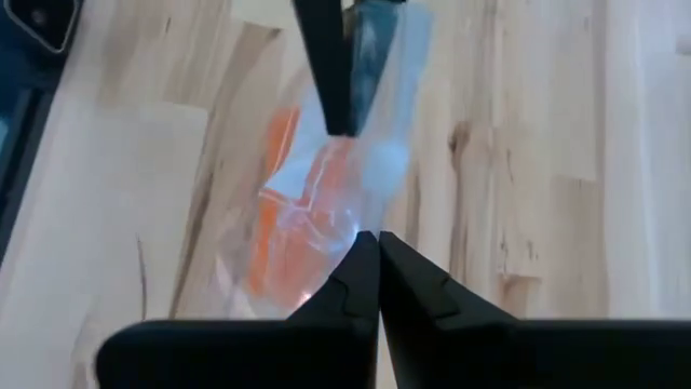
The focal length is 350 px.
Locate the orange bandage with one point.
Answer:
(289, 220)

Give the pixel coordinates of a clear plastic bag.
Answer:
(373, 162)

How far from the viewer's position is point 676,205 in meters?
0.293

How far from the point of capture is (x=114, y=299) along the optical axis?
21.1 cm

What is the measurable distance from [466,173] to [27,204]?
0.963 ft

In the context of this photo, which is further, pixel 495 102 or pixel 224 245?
pixel 495 102

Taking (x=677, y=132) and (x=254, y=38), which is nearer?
(x=254, y=38)

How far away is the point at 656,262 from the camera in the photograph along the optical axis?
280 mm

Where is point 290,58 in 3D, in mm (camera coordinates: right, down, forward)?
(-39, -99, 260)

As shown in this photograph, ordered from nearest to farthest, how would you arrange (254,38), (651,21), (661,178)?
1. (254,38)
2. (661,178)
3. (651,21)

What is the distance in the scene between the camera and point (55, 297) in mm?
206

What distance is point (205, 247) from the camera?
226 millimetres

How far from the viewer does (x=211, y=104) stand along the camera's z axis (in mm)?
243

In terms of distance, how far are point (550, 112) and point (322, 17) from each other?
27.6 centimetres

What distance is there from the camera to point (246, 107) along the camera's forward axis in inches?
9.73

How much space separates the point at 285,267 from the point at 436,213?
11.5 cm

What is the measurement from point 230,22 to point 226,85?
0.167ft

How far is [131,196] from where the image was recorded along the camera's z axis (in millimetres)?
224

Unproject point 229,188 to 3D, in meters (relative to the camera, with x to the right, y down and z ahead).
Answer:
(-0.077, -0.002, 0.235)
